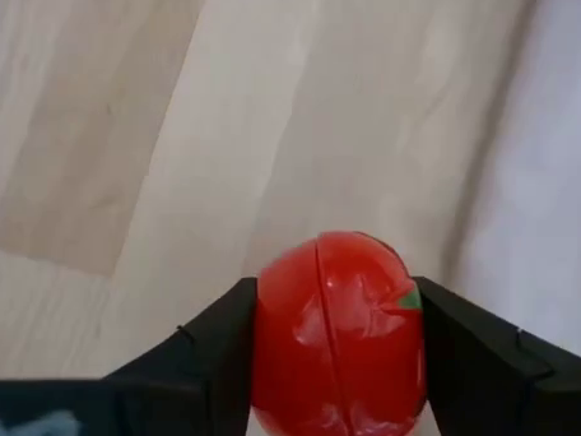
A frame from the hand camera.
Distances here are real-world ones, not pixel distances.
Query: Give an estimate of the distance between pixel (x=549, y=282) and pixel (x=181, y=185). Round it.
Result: about 6 in
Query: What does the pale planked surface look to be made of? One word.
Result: Wood
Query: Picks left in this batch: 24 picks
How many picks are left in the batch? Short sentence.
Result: There are 24 picks left in the batch.
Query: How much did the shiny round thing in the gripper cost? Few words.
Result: Can't tell from a photo.
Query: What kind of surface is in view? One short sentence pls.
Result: It's a light surface with a wood-grain plank look.
